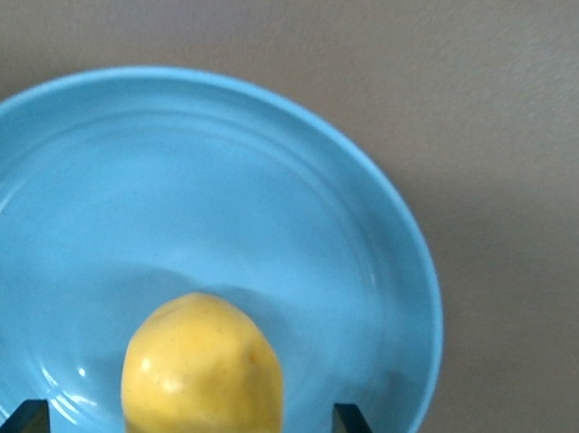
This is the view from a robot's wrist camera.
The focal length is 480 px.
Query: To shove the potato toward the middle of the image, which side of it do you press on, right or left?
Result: left
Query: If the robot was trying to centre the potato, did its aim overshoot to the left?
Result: no
